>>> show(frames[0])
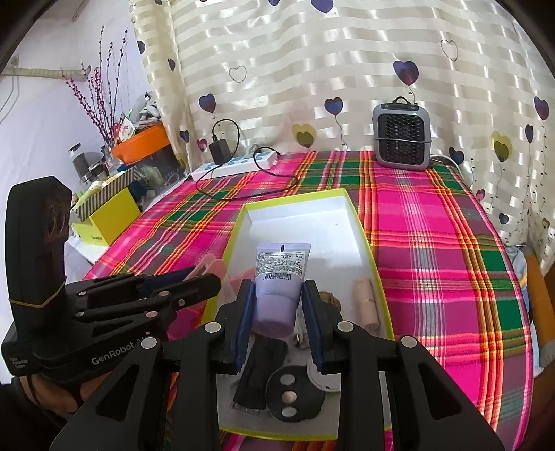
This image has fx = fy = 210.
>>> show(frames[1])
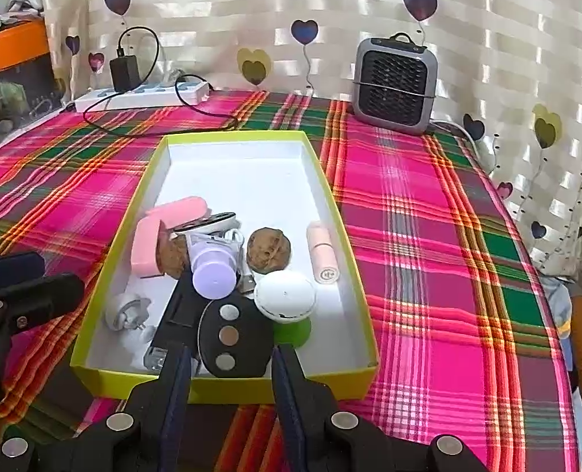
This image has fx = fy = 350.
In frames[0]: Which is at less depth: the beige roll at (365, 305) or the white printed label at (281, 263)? the white printed label
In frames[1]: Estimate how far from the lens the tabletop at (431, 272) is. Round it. 0.26 m
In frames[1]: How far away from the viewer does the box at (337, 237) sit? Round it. 0.24 m
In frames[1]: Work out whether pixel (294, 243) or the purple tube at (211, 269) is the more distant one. pixel (294, 243)
